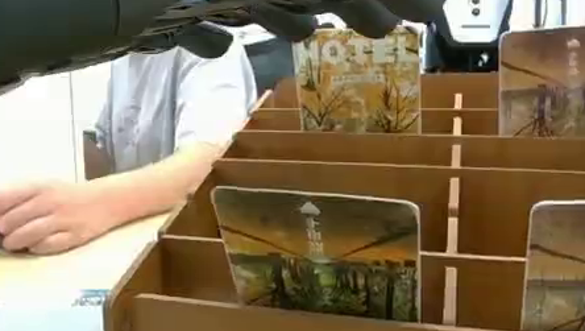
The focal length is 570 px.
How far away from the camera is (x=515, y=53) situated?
0.203 meters

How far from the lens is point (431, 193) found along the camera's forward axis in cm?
19.6

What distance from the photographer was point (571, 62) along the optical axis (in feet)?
0.655

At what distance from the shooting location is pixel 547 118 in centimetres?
20.9

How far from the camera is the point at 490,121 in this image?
0.746 feet

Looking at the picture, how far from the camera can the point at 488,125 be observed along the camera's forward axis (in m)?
0.227

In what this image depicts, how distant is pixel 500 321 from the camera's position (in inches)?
6.13

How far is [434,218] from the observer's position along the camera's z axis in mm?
195

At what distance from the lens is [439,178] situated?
7.68 inches
